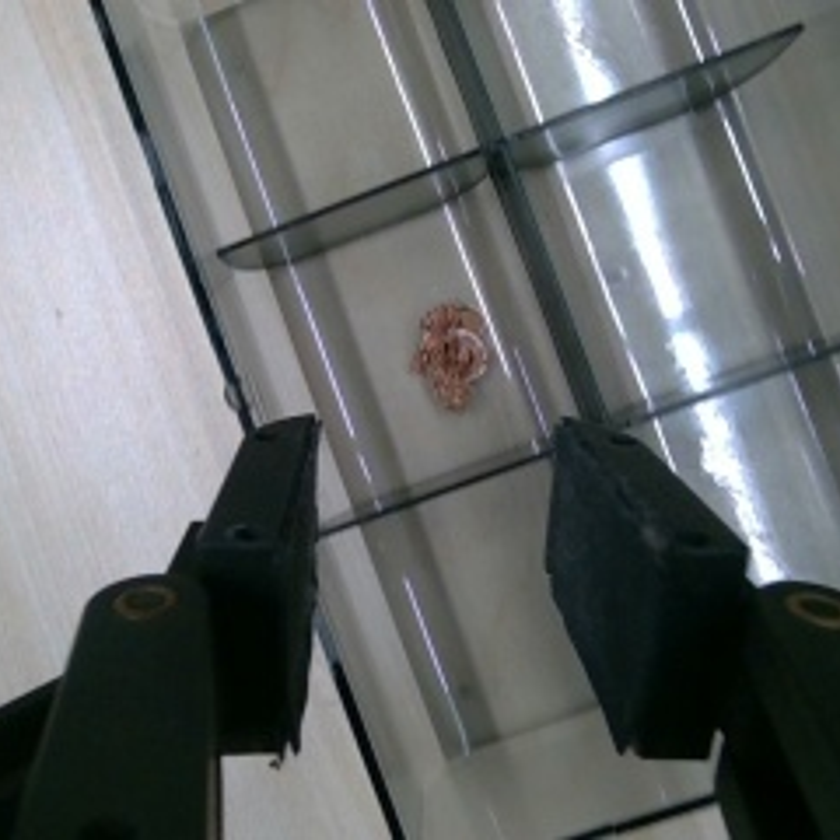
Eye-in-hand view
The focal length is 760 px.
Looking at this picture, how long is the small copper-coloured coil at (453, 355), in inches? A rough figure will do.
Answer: Estimated 1 in.
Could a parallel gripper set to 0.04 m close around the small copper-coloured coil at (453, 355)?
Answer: yes
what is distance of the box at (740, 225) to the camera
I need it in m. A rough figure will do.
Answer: 0.17 m.
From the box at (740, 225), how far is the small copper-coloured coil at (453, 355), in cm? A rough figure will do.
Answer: ~7 cm
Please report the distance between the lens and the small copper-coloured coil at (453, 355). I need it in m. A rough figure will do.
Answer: It's roughly 0.17 m from the lens.
